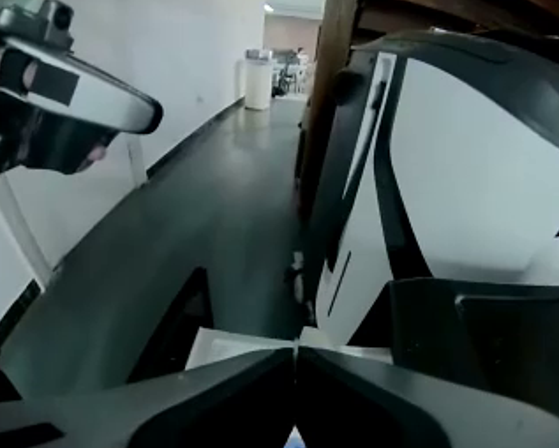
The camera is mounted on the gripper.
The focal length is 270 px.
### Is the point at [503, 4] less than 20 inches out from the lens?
No.

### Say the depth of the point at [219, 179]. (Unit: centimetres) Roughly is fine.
206

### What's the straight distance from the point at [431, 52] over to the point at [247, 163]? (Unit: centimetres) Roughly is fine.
207

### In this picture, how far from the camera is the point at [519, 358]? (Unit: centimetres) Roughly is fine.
14

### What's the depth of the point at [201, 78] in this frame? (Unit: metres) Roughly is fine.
2.61

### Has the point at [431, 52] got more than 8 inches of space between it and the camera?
Yes.

